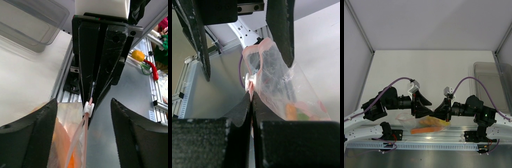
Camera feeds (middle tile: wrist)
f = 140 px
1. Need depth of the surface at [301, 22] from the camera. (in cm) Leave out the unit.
65.4
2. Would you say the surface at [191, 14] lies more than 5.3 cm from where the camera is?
yes
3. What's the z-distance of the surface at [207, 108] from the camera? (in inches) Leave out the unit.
23.3
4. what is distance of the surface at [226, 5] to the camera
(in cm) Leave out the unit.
16.4
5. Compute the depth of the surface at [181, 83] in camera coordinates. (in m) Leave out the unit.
0.716
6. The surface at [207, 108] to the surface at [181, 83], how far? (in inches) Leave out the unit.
9.8
